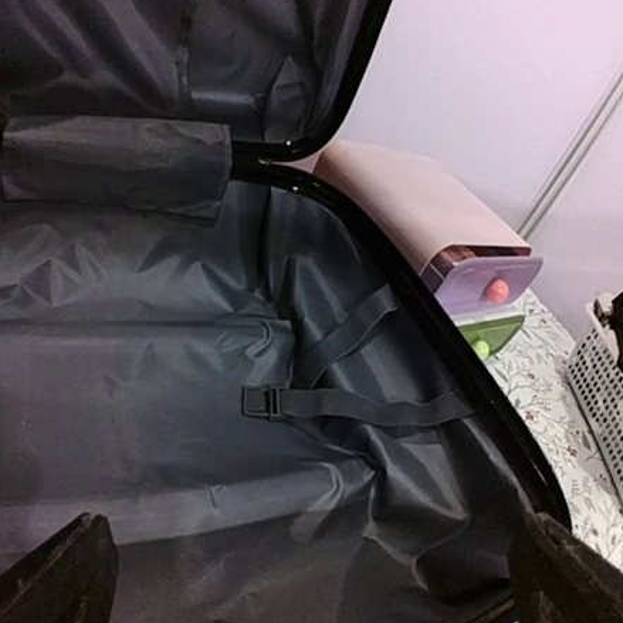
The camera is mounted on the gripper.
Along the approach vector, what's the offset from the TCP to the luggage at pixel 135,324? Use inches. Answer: 10.4 in
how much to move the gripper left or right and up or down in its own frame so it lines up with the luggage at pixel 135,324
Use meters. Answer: 0.143 m left, 0.088 m down
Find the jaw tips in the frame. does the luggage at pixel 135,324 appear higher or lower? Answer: higher
